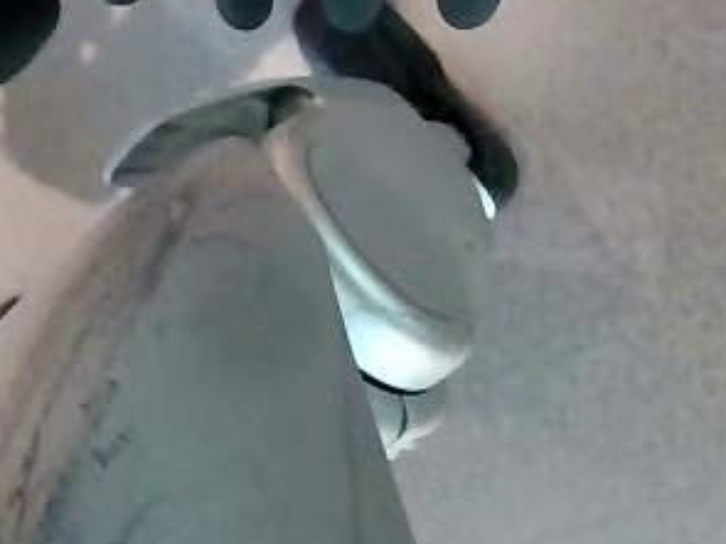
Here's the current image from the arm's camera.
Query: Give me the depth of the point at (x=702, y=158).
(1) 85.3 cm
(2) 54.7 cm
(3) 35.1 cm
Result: (2) 54.7 cm
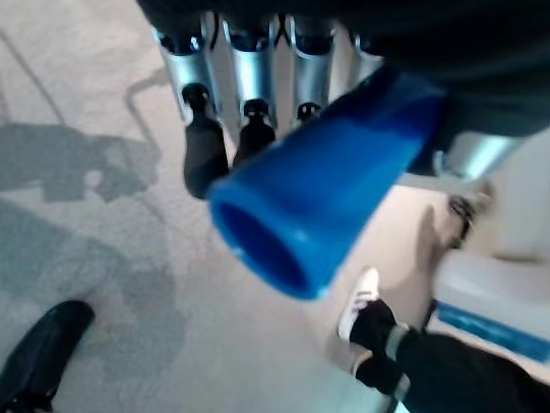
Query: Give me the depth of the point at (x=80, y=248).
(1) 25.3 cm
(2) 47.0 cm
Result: (2) 47.0 cm
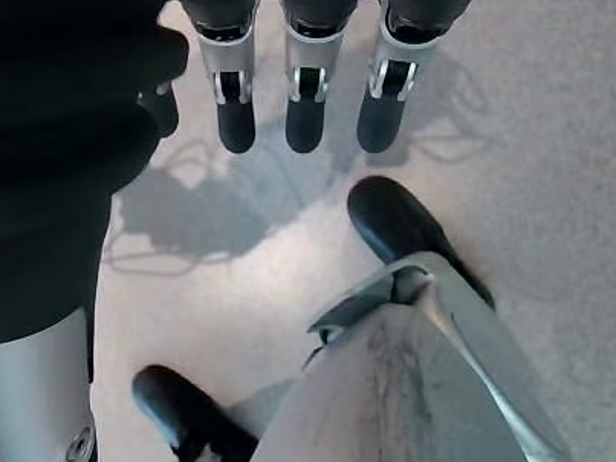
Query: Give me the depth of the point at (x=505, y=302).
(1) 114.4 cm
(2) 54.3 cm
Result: (2) 54.3 cm
